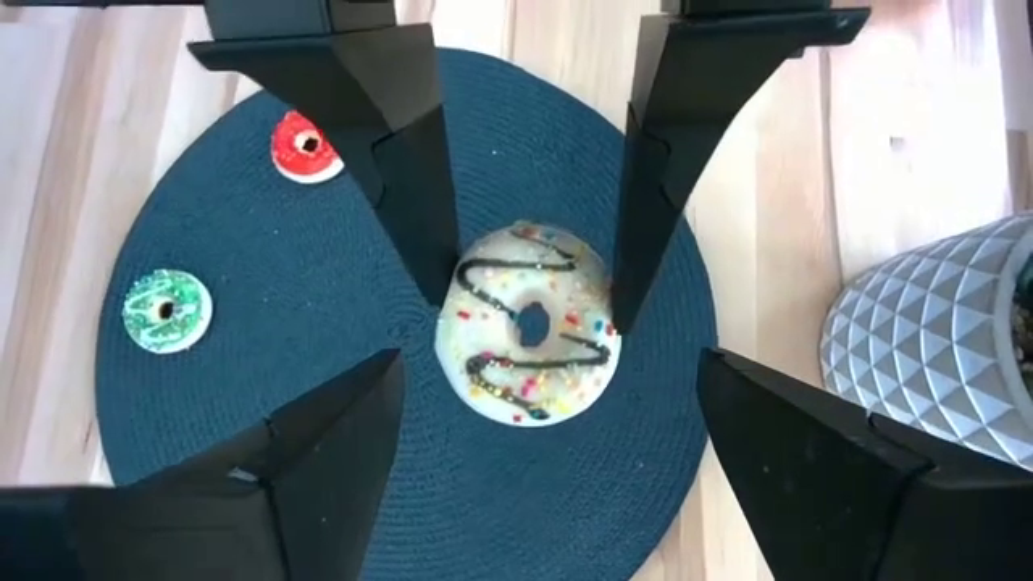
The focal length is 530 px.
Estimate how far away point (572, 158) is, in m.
0.339
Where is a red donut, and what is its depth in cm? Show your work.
Location: (307, 160)
Edges: (276, 127), (326, 178)
Apparent size = √((326 - 276)² + (178 - 127)²) = 71 px
True size ≈ 4.5 cm
Distance = focal length · true size / apparent size = 530 · 4.5 / 71 = 33.6 cm
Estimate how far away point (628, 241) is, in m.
0.114
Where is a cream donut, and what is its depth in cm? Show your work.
Location: (525, 384)
Edges: (501, 422), (564, 232)
Apparent size = √((564 - 501)² + (422 - 232)²) = 200 px
True size ≈ 4.9 cm
Distance = focal length · true size / apparent size = 530 · 4.9 / 200 = 13.0 cm
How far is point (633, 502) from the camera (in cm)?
30.1
